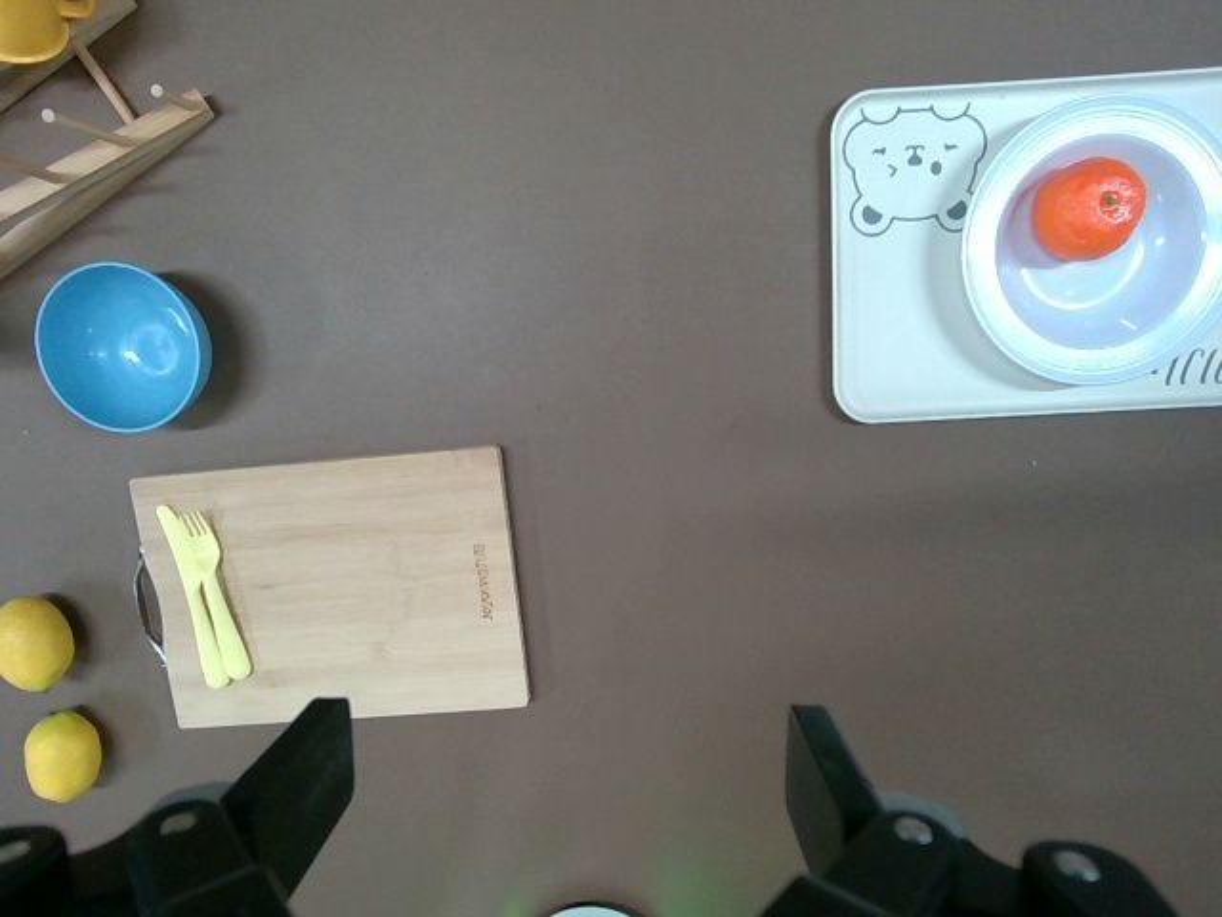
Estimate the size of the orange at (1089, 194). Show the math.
Physical span ≈ 7.4 cm
Opposite edges: (1089, 159), (1089, 258)
Span in the image = 258 − 159 = 99 px
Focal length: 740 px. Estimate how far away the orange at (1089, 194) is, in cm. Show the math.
Depth = focal length × physical span / span in the image = 740 × 7.4 / 99 = 55.3 cm
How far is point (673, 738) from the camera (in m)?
0.687
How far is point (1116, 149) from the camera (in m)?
0.595
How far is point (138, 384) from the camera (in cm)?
63.0
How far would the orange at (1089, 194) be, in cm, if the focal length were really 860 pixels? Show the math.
Depth = focal length × physical span / span in the image = 860 × 7.4 / 99 = 64.3 cm
